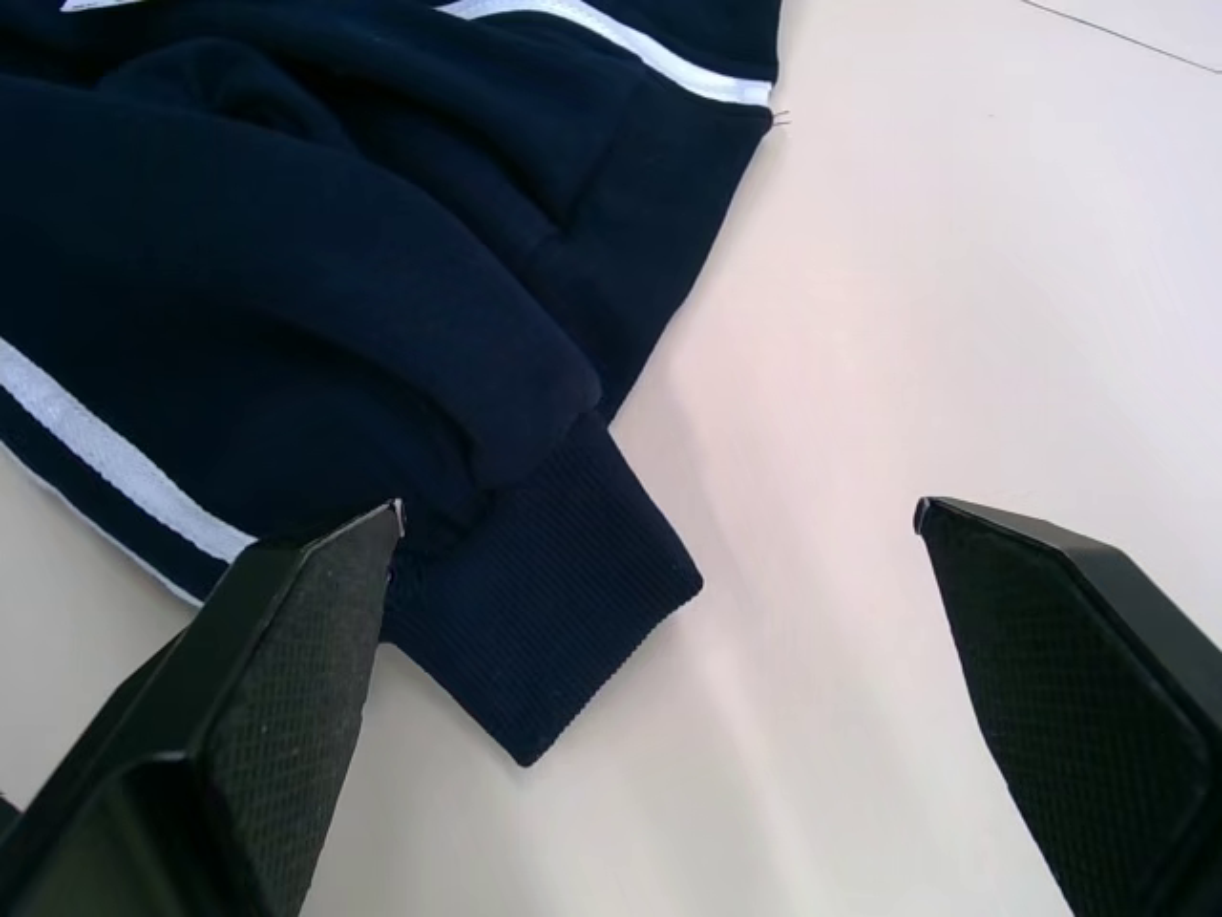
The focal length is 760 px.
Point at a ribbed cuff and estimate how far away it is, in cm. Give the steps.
Position in the image: (527, 616)
Edges: (441, 685), (636, 481)
Size in the image = sqrt((636 - 441)^2 + (685 - 481)^2) = 282 px
Physical size: about 5.4 cm
Distance from the camera = focal length * physical size / size in the image = 760 * 5.4 / 282 = 14.6 cm
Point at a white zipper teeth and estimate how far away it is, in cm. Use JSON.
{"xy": [701, 81], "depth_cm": 22.3}
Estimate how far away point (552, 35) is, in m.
0.207
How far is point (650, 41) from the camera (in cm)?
22.3
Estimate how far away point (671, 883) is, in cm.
15.3
